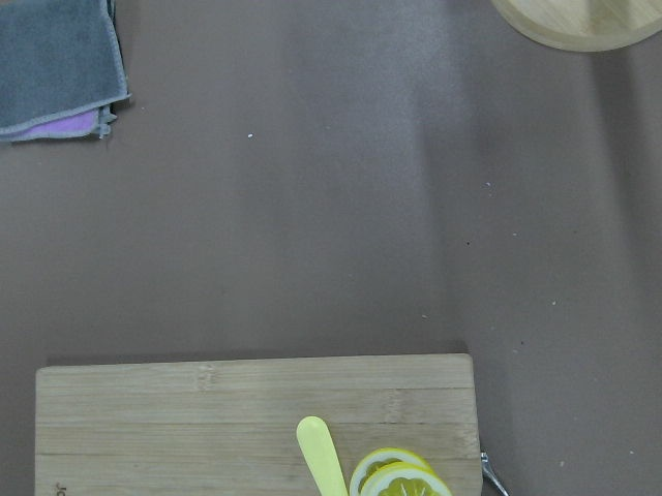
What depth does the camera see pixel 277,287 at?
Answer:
14.1 inches
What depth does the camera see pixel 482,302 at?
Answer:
13.0 inches
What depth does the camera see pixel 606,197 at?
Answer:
12.6 inches
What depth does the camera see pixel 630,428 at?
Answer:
12.0 inches
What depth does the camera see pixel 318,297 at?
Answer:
13.9 inches
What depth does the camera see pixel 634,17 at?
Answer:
12.5 inches
